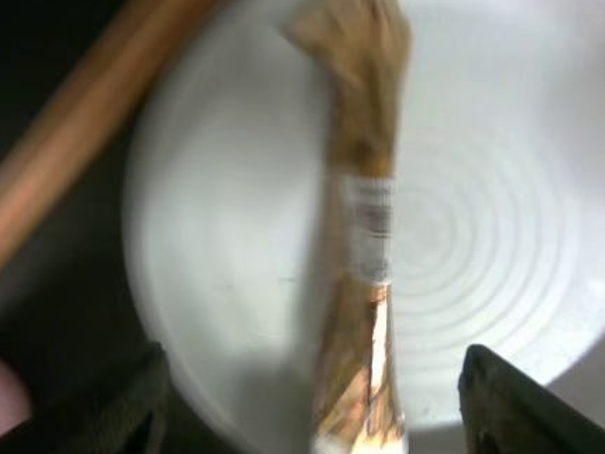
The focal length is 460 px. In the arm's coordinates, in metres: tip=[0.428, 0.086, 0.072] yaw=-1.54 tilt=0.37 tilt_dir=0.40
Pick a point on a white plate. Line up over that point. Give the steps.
White plate: pixel (573, 215)
Where the gripper would land: (337, 283)
Offset right in the image: about 0.078 m
Offset up in the image: about 0.026 m
Image right, in the arm's axes = (cos(yaw), sin(yaw)) = (cos(-1.54), sin(-1.54)) = (0.031, -1.000)
Image up, in the arm's axes = (-sin(yaw), cos(yaw)) = (1.000, 0.031)
Move = offset right * image right + offset up * image up = 0.078 * (0.031, -1.000) + 0.026 * (1.000, 0.031) = (0.028, -0.077) m
Goal = tip + move = (0.428, 0.086) + (0.028, -0.077) = (0.456, 0.009) m
Distance to move = sqrt(0.028^2 + (-0.077)^2) = 0.082 m
Lined up before the move (within 0.02 m)? 0.082 >= 0.02, so no
